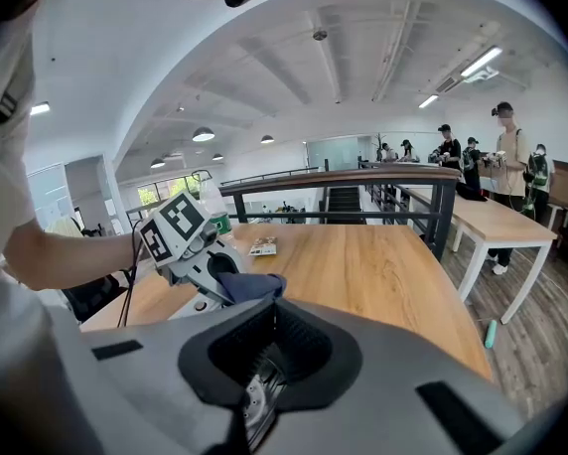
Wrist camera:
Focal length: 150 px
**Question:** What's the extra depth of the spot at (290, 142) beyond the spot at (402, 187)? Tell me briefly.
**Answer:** I'd say 4.12 m.

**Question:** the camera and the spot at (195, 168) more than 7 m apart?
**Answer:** no

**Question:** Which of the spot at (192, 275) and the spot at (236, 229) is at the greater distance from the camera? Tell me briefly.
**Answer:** It's the spot at (236, 229).

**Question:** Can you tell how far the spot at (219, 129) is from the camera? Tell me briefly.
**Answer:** 4.80 m or so.

